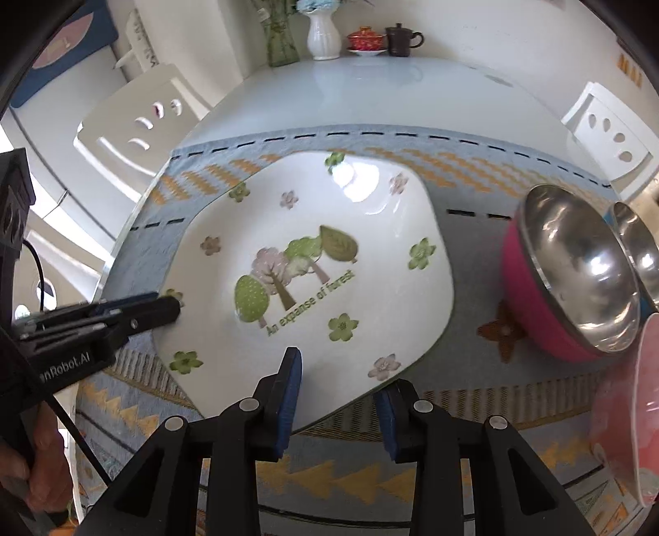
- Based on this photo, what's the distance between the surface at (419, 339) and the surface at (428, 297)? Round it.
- 2 centimetres
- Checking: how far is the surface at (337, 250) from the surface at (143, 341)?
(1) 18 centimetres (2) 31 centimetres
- 1
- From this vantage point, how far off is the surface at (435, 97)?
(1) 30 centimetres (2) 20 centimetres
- 1
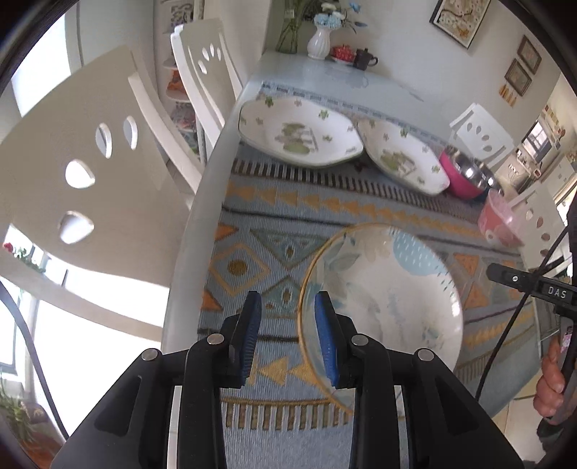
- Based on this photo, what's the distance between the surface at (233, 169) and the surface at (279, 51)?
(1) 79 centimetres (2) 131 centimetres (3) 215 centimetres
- 1
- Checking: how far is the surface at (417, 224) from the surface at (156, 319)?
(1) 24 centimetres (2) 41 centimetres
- 2
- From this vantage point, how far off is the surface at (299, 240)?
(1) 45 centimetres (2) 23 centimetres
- 2
